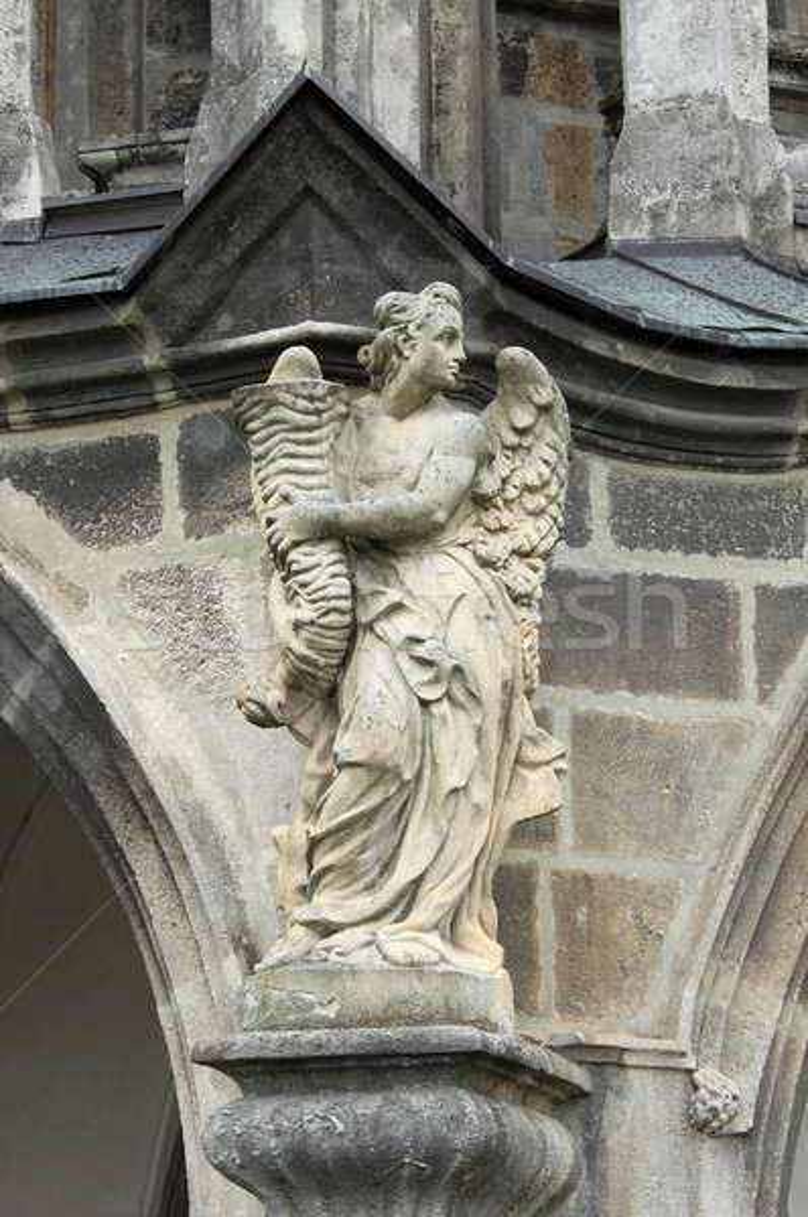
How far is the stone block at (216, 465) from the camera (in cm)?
1255.3
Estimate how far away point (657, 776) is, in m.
12.55
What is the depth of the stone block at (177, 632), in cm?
1247.2
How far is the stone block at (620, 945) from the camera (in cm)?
1234.4
